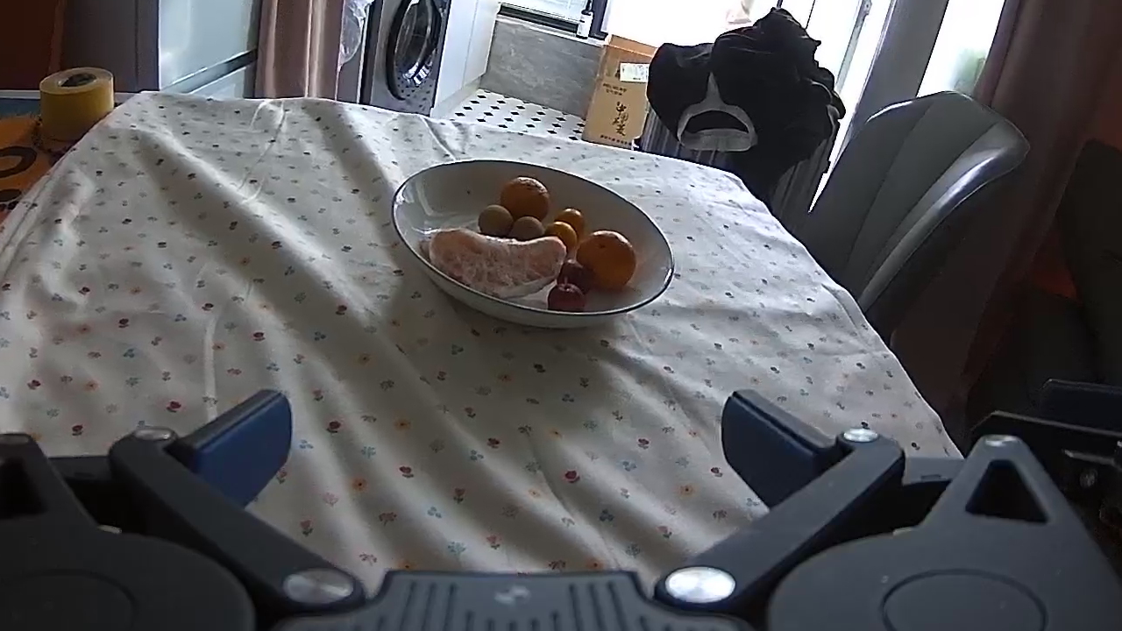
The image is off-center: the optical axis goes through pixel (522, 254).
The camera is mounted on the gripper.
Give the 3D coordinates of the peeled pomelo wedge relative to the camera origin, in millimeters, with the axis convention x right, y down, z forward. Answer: (-7, 13, 429)
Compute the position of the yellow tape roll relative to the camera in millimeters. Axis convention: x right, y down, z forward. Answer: (-408, -130, 506)
